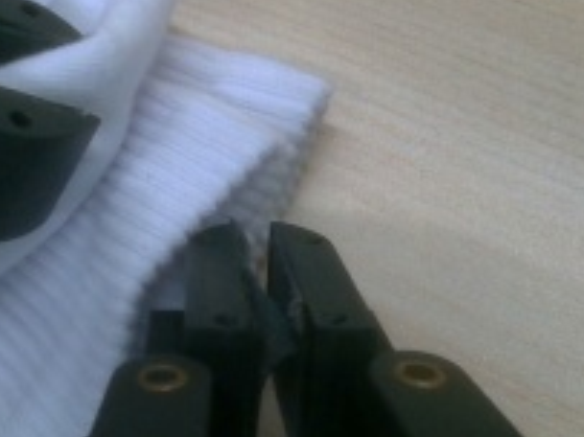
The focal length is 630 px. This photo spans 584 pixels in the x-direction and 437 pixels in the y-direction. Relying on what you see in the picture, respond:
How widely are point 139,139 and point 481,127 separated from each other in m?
0.063

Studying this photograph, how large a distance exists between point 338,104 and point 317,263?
1.84 inches

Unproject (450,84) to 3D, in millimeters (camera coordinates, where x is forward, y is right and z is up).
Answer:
(123, 29, 25)

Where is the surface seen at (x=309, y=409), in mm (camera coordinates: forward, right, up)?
(73, 2, -22)

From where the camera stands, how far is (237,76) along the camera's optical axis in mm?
119

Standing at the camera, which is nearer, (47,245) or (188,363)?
(188,363)

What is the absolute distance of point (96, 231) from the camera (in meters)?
0.094

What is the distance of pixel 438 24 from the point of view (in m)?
0.124

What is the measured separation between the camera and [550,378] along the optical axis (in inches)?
4.62

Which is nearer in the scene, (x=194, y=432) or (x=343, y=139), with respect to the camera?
(x=194, y=432)

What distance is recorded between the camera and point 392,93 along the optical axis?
0.123 m

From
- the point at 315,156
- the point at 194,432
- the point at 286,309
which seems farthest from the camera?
the point at 315,156

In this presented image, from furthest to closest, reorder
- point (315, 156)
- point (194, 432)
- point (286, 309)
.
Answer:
point (315, 156) > point (286, 309) > point (194, 432)

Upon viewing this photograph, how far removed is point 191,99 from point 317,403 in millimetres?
52

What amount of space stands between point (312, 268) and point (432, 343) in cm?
4.4

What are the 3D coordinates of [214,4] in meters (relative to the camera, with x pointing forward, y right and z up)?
(0.127, -0.016, 0.044)

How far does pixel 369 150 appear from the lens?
123mm

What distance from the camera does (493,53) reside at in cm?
12.3

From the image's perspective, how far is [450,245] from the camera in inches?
4.73

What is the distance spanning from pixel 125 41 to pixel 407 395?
6.1cm

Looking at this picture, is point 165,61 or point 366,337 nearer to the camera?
point 366,337

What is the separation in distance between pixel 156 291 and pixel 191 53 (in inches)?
2.15

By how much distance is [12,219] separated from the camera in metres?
0.073
